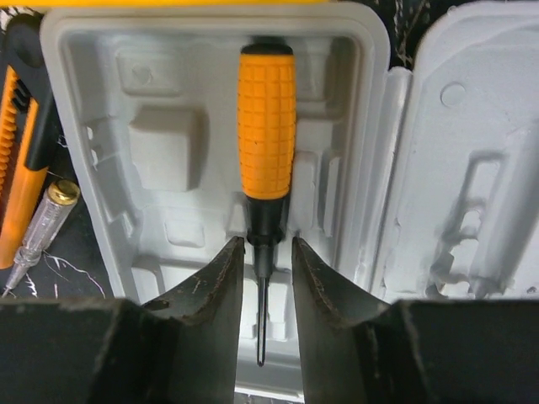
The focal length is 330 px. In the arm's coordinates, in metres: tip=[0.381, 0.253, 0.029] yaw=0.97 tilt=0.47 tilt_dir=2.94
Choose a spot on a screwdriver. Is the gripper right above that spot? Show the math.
Screwdriver: pixel (266, 83)
Where the gripper would land: (268, 248)
Gap right in the image ≈ 0.002 m
Gap up in the image ≈ 0.072 m
Image right, in the arm's axes = (cos(yaw), sin(yaw)) = (cos(0.97), sin(0.97)) = (0.565, 0.825)
Image up, in the arm's axes = (-sin(yaw), cos(yaw)) = (-0.825, 0.565)
Move = gap right × image right + gap up × image up = 0.002 × (0.565, 0.825) + 0.072 × (-0.825, 0.565) = (-0.058, 0.042) m
Goal = tip + move = (0.381, 0.253) + (-0.058, 0.042) = (0.323, 0.295) m
Distance to move = √((-0.058)² + 0.042²) = 0.072 m
Lined up (within 0.02 m)? 0.072 ≥ 0.02, so no
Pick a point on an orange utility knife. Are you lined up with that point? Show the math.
Orange utility knife: pixel (30, 130)
Where the gripper would land: (268, 248)
Gap right in the image ≈ -0.107 m
Gap up in the image ≈ 0.052 m
Image right, in the arm's axes = (cos(yaw), sin(yaw)) = (cos(0.97), sin(0.97)) = (0.565, 0.825)
Image up, in the arm's axes = (-sin(yaw), cos(yaw)) = (-0.825, 0.565)
Move = gap right × image right + gap up × image up = -0.107 × (0.565, 0.825) + 0.052 × (-0.825, 0.565) = (-0.103, -0.059) m
Goal = tip + move = (0.381, 0.253) + (-0.103, -0.059) = (0.278, 0.194) m
Distance to move = √((-0.103)² + (-0.059)²) = 0.119 m
Lined up (within 0.02 m)? 0.119 ≥ 0.02, so no
